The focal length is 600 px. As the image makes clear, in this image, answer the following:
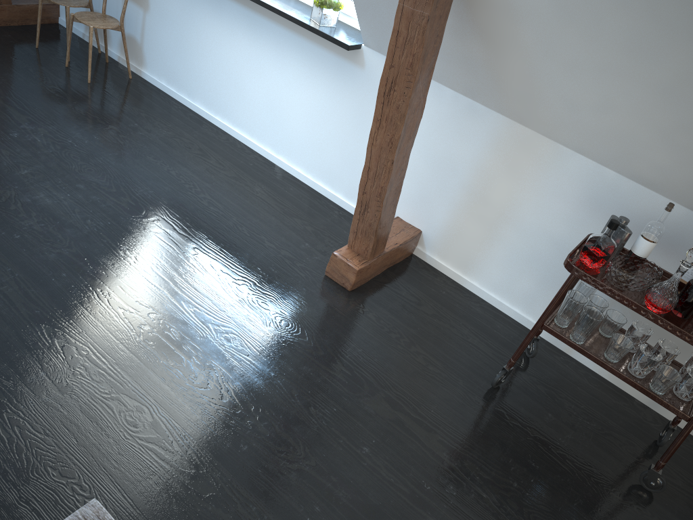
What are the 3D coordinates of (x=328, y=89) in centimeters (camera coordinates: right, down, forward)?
(-10, -99, 348)

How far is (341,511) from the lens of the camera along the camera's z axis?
6.81ft

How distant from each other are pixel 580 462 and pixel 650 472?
0.89ft

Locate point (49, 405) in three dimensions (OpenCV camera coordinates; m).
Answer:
(-1.04, 0.51, 2.11)

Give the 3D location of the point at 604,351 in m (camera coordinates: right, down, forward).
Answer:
(1.08, 0.38, 2.52)

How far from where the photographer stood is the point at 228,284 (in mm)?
2867

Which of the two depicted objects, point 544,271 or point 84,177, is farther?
point 84,177

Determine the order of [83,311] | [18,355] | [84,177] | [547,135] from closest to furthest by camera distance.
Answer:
[18,355] < [83,311] < [547,135] < [84,177]

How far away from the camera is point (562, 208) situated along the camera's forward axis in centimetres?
288

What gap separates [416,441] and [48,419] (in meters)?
1.36

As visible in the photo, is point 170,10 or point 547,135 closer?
point 547,135

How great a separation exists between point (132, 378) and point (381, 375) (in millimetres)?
1035

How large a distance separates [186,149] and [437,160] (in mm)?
1606

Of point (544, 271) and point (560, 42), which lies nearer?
point (560, 42)

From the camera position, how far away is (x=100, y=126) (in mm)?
3728

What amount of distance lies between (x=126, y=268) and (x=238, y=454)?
43.4 inches

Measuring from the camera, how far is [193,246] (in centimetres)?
302

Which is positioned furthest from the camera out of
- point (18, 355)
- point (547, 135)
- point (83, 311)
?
point (547, 135)

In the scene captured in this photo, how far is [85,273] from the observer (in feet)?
8.77

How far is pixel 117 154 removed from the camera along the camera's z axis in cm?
353

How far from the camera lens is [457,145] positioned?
310cm

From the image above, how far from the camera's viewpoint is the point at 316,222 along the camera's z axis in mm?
3495

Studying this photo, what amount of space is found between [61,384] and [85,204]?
1.19 metres
